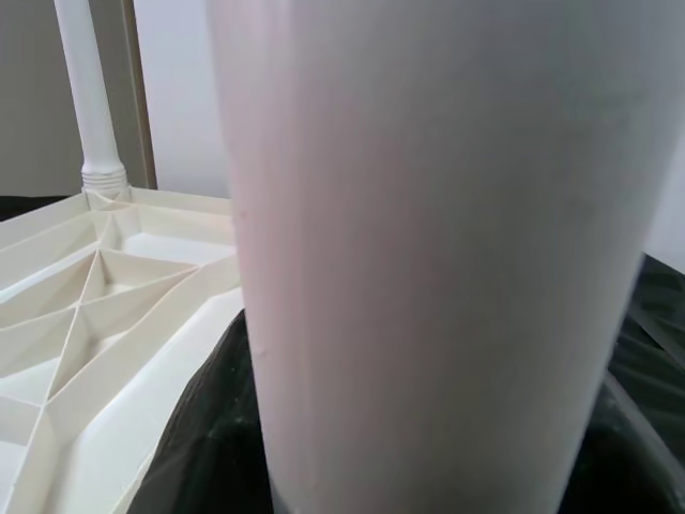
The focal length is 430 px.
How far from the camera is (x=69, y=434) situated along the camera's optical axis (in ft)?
0.75

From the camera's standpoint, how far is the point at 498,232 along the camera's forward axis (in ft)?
0.16

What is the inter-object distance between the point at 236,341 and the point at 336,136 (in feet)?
0.13

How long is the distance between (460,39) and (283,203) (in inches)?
1.02

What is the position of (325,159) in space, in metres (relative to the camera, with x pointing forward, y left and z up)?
(0.048, 0.002, 0.010)

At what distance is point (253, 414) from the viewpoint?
0.06 m

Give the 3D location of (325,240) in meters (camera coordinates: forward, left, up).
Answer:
(0.051, 0.002, 0.001)

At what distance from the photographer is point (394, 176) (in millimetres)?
47

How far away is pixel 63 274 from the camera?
384mm

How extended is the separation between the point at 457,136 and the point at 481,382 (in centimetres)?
3.1

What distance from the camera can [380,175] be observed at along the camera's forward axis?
47 mm

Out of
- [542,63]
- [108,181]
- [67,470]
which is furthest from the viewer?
[108,181]

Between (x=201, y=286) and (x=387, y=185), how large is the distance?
356mm

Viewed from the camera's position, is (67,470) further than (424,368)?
Yes

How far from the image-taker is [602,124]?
0.154 feet

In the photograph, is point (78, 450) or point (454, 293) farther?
point (78, 450)

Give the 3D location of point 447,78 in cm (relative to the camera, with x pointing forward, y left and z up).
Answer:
(4.3, -1.0, 1.7)

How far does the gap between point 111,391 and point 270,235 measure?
25.9cm

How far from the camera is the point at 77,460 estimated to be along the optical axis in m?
0.22

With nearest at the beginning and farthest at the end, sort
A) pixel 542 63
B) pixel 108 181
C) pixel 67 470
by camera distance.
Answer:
1. pixel 542 63
2. pixel 67 470
3. pixel 108 181

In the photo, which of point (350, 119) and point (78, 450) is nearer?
point (350, 119)

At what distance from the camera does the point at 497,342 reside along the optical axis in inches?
2.12
